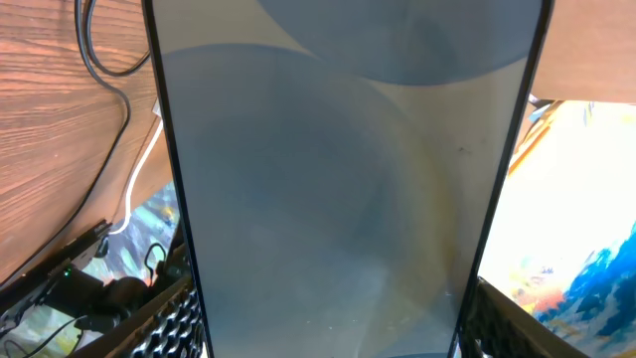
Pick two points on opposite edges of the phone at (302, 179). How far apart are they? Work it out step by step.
Physical span: about 7.3 cm
Edges: (175, 179), (503, 179)
Apparent span = 503 - 175 = 328 px
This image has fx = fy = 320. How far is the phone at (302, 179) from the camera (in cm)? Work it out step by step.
Distance from the camera = focal length * physical span / apparent span = 320 * 7.3 / 328 = 7.1 cm
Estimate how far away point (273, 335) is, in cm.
9.1
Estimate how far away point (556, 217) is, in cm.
106.1
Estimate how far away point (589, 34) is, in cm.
51.4
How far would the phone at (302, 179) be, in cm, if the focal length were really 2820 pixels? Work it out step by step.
Distance from the camera = focal length * physical span / apparent span = 2820 * 7.3 / 328 = 62.8 cm
